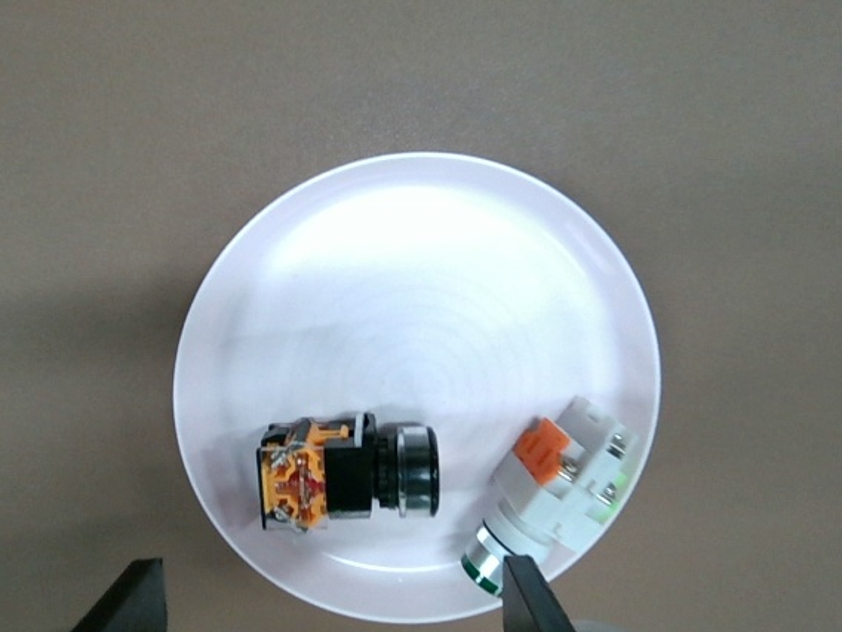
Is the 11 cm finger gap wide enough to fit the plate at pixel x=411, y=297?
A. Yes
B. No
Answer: B.
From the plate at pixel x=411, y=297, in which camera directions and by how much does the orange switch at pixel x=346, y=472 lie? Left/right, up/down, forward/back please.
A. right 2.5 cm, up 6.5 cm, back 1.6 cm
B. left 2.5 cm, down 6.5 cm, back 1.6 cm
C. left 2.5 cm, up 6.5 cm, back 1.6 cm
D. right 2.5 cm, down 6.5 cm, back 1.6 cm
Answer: B.
